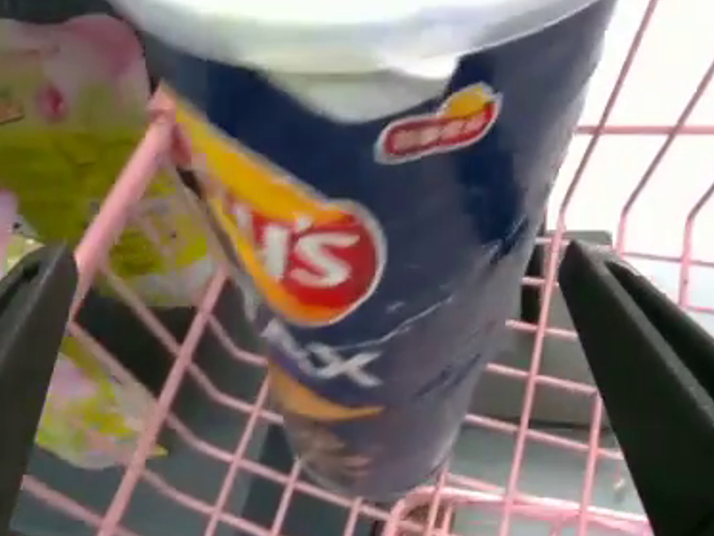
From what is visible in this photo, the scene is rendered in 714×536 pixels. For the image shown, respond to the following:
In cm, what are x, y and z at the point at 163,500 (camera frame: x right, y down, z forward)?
(-10.8, 12.9, 33.3)

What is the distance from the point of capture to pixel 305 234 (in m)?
0.08

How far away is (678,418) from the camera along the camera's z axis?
91 mm

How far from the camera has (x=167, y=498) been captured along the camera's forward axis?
332 mm

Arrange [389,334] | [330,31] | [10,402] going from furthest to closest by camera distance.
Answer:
[389,334] → [10,402] → [330,31]

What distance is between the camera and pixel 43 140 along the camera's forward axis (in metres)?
0.29

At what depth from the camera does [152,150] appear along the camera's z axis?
0.18 meters

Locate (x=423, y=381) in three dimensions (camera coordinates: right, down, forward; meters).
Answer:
(0.013, 0.023, 0.130)

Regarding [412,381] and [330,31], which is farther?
[412,381]

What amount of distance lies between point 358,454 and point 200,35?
0.13 m

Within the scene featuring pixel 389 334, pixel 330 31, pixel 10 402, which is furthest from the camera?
pixel 389 334

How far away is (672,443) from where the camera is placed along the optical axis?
93 millimetres

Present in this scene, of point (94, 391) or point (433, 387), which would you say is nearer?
point (433, 387)

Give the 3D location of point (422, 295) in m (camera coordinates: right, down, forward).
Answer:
(0.009, 0.004, 0.099)

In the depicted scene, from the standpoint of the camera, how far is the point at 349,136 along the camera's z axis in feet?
0.22

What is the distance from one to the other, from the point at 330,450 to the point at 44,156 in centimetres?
22.3

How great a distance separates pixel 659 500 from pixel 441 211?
5.4 centimetres

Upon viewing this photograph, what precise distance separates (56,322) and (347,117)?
0.225 feet

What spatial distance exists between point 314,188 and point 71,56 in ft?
0.80

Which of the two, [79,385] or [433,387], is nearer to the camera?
[433,387]

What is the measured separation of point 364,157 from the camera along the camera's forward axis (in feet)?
0.23

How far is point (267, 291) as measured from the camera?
0.11 m

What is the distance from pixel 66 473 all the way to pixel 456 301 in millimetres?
328
